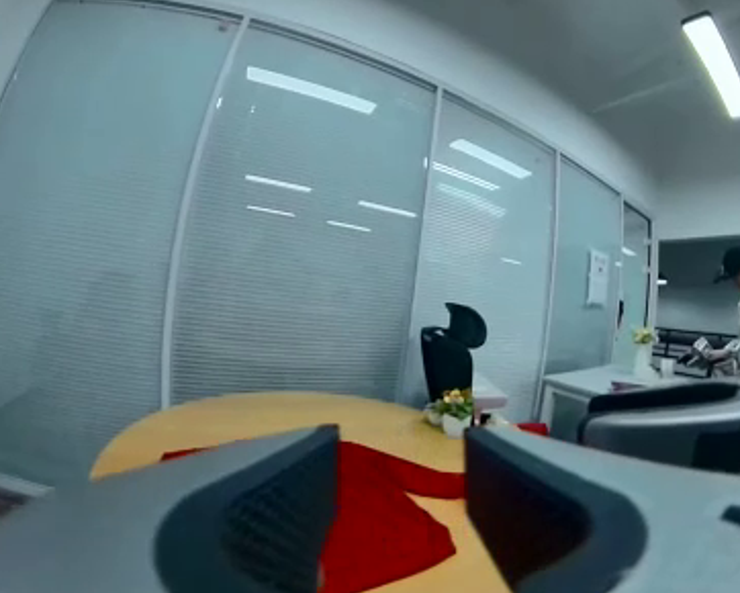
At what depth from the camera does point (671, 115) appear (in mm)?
1951

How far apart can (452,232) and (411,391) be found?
2.922 feet

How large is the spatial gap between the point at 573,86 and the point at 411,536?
320.8cm

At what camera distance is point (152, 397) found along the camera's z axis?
3.760ft

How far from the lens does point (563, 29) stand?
173.3 centimetres

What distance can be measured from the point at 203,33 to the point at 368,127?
93.6cm

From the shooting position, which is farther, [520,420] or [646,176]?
[646,176]

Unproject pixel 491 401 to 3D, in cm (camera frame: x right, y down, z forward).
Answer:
(53.7, 48.3, 128.7)

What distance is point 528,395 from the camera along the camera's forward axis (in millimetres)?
1932

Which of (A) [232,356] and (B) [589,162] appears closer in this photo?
(A) [232,356]

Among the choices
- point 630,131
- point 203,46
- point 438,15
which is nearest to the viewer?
point 203,46

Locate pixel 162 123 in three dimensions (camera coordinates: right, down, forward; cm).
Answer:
(-89.7, -70.6, 108.2)

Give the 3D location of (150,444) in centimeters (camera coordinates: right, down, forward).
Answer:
(-51.3, 34.5, 61.7)

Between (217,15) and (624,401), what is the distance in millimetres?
1921

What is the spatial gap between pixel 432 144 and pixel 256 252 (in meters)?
1.077

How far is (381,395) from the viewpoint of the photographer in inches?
60.62

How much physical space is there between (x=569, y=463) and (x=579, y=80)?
3.314m

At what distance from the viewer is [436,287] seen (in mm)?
1598

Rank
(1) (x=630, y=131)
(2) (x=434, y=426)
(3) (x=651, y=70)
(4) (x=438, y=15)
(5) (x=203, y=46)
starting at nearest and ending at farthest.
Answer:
(2) (x=434, y=426) → (5) (x=203, y=46) → (4) (x=438, y=15) → (3) (x=651, y=70) → (1) (x=630, y=131)

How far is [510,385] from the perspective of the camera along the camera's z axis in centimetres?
185.2

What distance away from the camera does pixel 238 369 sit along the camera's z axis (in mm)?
1284

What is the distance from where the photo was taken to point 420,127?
1.512 m
